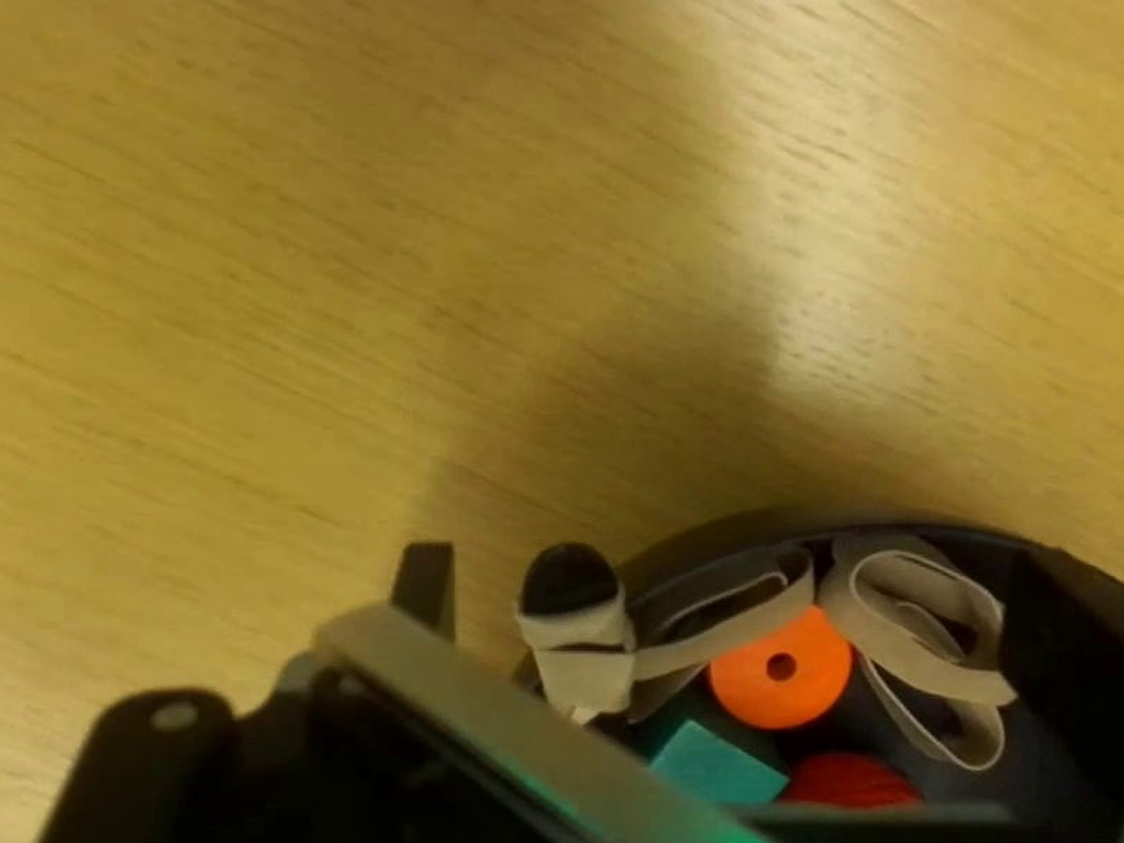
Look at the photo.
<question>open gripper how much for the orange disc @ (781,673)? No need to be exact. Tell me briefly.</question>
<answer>The estimated width of the orange disc @ (781,673) is 3cm.</answer>
